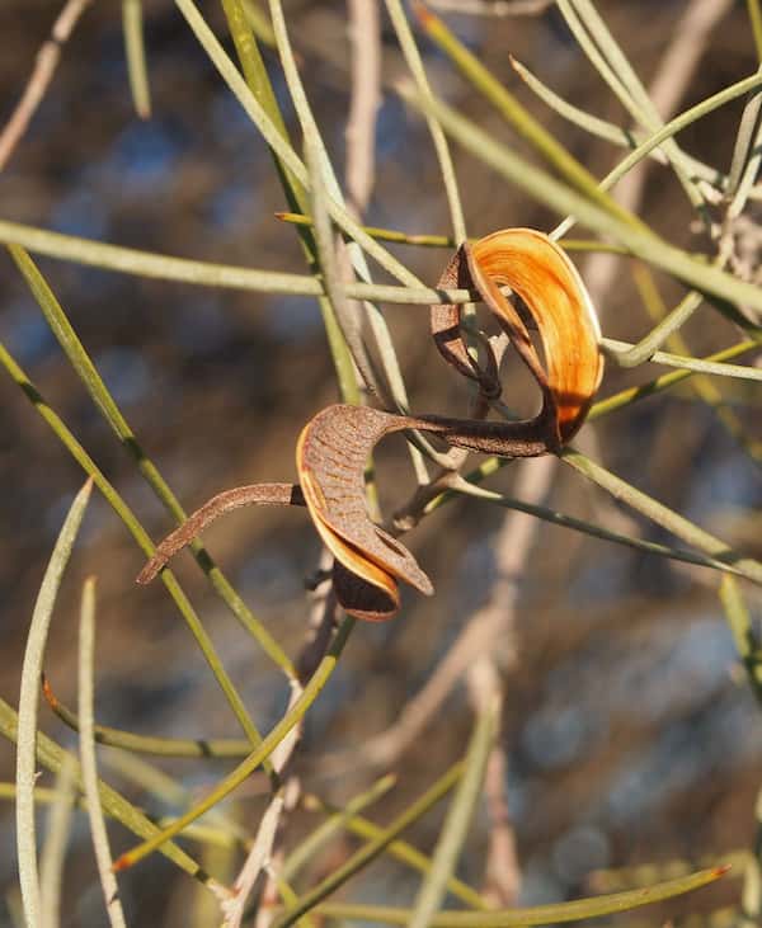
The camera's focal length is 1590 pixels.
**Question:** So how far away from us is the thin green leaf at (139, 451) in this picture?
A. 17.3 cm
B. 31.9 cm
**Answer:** A

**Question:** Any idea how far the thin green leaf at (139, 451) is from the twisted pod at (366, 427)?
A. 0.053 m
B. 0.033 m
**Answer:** B

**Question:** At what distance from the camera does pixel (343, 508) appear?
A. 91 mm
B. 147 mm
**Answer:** B

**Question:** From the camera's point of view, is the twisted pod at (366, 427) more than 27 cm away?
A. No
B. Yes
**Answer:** A

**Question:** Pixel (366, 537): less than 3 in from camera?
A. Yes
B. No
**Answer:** B

